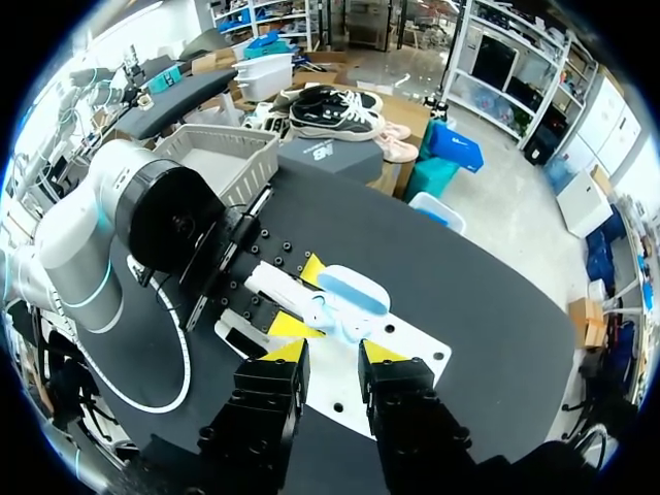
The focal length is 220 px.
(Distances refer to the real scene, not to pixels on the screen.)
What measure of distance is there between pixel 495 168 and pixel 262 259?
2.274 meters

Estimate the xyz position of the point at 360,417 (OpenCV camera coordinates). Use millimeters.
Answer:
(32, 199, 219)

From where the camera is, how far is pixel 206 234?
14.4 cm

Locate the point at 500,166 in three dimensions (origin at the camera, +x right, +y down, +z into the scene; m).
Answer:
(1.652, -0.921, 1.553)

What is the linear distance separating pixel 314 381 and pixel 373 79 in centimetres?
327.4

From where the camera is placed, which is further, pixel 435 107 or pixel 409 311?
pixel 435 107

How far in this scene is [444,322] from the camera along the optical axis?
275 mm

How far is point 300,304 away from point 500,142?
9.477 feet

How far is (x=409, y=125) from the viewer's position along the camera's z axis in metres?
0.839

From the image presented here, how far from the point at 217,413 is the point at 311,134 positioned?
715 mm

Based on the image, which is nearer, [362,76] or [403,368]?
[403,368]

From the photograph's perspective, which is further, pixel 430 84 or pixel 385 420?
pixel 430 84

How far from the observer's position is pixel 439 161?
1.025 m

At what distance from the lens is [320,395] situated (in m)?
0.232

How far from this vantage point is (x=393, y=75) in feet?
7.555

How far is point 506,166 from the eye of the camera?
1562mm

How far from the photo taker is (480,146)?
5.438ft

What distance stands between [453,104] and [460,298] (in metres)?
3.075

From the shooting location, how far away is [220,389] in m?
0.236

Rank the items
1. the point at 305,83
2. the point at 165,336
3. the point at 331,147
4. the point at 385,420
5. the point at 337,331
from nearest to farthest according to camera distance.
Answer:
the point at 385,420
the point at 337,331
the point at 165,336
the point at 331,147
the point at 305,83

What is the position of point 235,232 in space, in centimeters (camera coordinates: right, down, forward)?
(-7.3, -1.9, 14.8)

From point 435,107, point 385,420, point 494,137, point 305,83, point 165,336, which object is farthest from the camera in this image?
point 494,137

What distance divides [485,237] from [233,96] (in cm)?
232.5
